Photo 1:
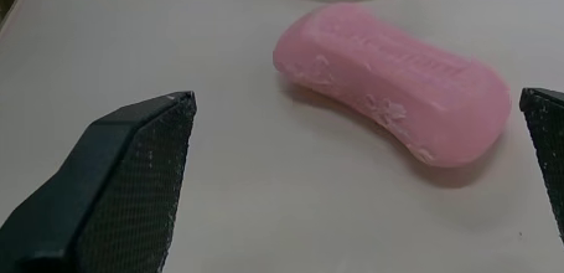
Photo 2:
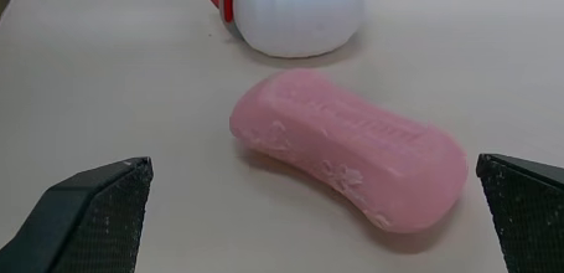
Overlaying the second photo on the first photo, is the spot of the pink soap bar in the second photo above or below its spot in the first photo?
below

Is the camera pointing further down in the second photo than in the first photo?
no

